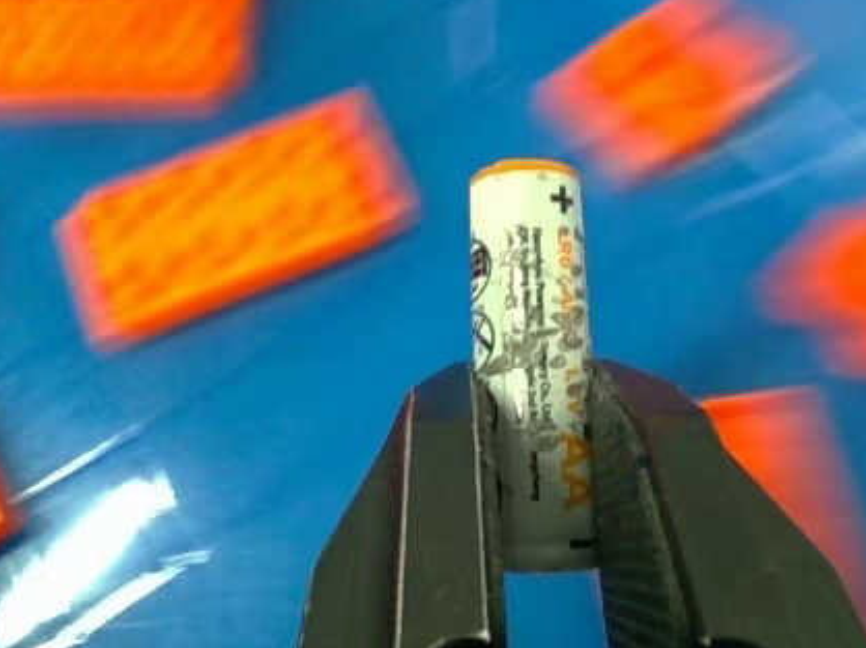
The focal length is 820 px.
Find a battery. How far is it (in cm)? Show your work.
Pixel: (529, 261)
Endpoints: (525, 159), (537, 569)
Span in pixels = √((537 − 525)² + (569 − 159)²) = 410 px
Real span ≈ 4.9 cm
Depth = focal length × real span / span in pixels = 820 × 4.9 / 410 = 9.8 cm
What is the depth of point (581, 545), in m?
0.088
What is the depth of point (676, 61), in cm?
18.1
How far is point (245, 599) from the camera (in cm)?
14.9
